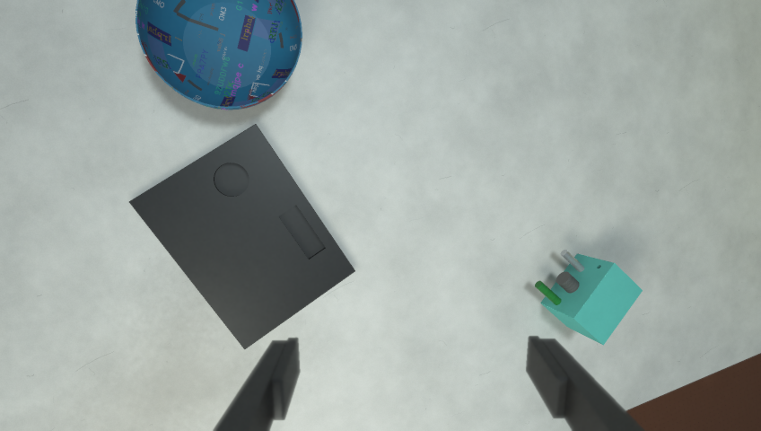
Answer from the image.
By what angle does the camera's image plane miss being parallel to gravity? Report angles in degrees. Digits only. 74
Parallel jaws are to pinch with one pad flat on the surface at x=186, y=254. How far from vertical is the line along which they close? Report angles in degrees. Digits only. 0
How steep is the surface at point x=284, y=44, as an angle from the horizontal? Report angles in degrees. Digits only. 51
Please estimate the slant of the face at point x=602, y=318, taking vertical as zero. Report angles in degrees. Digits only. 90
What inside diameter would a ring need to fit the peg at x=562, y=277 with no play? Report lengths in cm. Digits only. 1.7
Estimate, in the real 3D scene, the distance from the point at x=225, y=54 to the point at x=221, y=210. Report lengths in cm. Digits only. 14.1
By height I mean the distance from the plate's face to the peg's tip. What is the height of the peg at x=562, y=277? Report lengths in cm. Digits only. 1.7
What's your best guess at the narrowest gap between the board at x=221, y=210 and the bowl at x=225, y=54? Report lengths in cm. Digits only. 2.1
